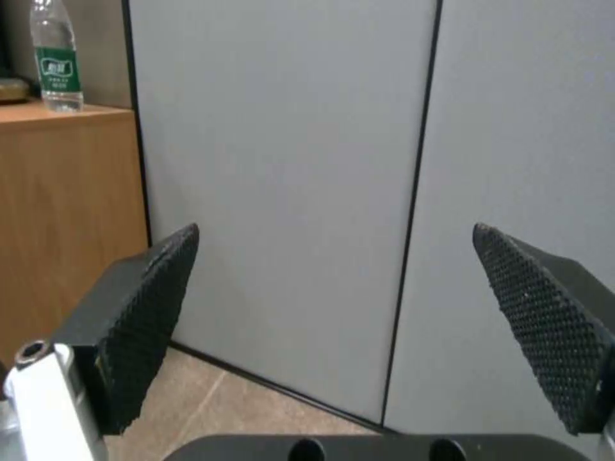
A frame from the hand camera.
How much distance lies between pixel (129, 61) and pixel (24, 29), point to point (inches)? Roughly 10.1 inches.
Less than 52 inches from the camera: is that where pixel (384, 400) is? Yes.
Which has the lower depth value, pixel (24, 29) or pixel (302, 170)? Pixel (302, 170).
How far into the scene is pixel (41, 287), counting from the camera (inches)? Roughly 19.2 inches.
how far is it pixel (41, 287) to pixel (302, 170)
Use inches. Roughly 17.3 inches.
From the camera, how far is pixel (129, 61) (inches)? Roughly 22.8 inches.
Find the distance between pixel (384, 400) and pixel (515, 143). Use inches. Roughly 16.4 inches.
